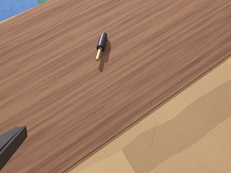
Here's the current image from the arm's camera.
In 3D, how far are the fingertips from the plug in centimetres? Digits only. 12.8
